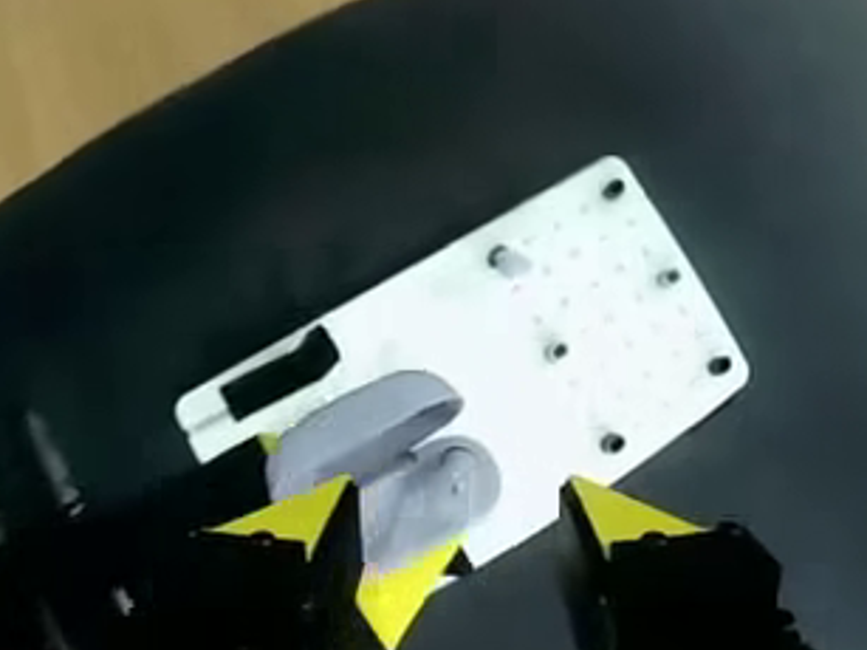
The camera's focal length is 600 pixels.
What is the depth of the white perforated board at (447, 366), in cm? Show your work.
True size ≈ 16.0 cm
Endpoints: (395, 274), (539, 527)
Apparent size = √((539 - 395)² + (527 - 274)²) = 291 px
Depth = focal length × true size / apparent size = 600 × 16.0 / 291 = 33.0 cm
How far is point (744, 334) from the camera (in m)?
0.34
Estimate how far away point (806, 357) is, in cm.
34.7
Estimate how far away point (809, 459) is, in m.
0.33
